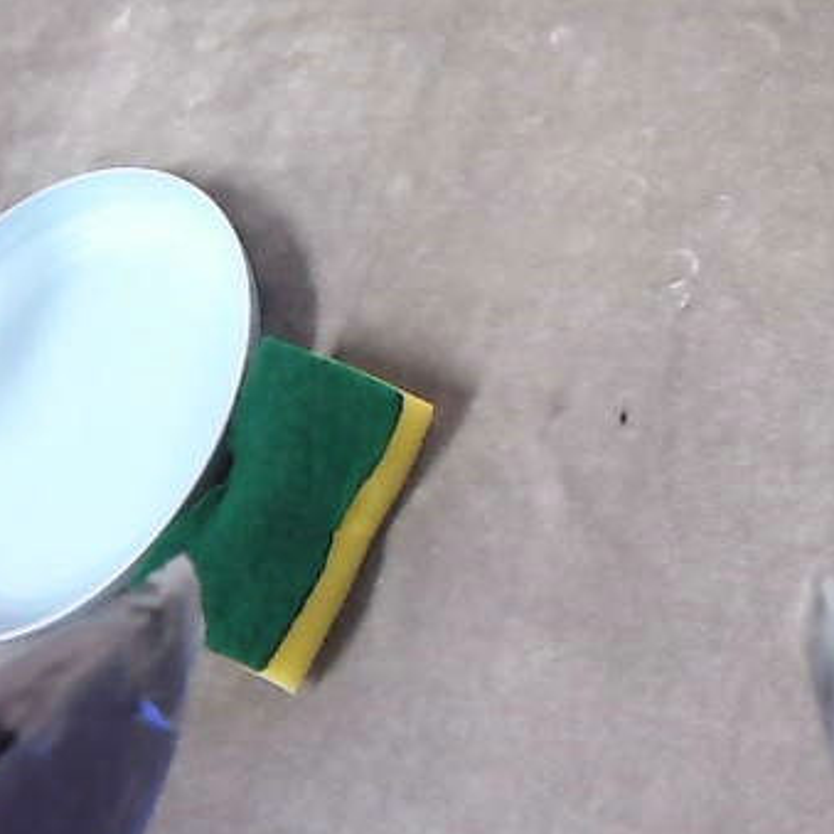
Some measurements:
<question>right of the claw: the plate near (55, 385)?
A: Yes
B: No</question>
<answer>B</answer>
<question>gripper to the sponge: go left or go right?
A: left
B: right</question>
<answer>A</answer>
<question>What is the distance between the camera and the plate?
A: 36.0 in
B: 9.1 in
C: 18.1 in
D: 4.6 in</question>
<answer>C</answer>
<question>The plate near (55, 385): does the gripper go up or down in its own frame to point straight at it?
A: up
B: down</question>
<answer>B</answer>
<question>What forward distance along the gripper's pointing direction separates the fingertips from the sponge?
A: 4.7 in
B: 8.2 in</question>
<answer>B</answer>
